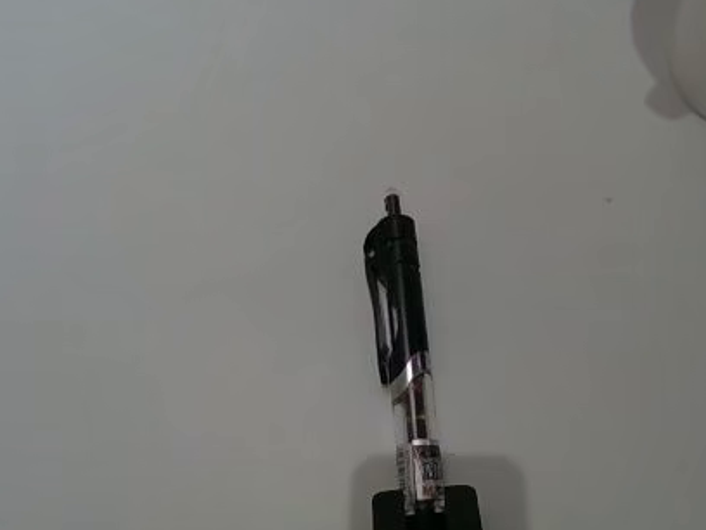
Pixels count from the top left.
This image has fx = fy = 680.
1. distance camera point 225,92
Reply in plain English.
Depth: 231 mm.
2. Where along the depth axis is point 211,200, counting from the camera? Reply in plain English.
Depth: 216 mm.
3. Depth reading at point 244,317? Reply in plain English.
The depth is 201 mm.
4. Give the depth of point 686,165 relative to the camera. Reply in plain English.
I'd say 212 mm.
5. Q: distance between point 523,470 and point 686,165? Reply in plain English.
It comes to 111 mm.
